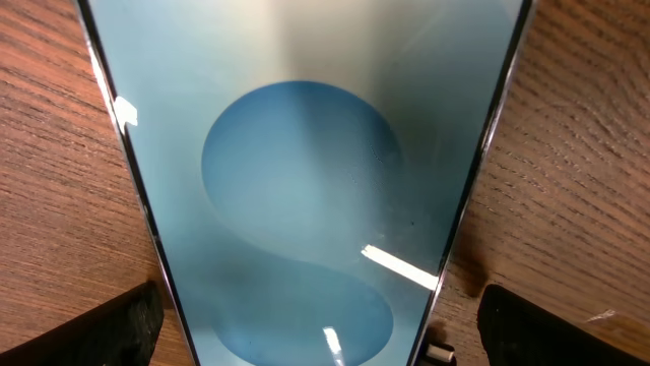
Should the arm shift up or down, in the image from its camera, to be aimed at the phone at [303, 110]?
(a) up
(b) down
=> (a)
From this vantage point, how far off is the phone at [303, 110]?
(a) 4.9 centimeters
(b) 3.5 centimeters
(c) 6.8 centimeters
=> (c)
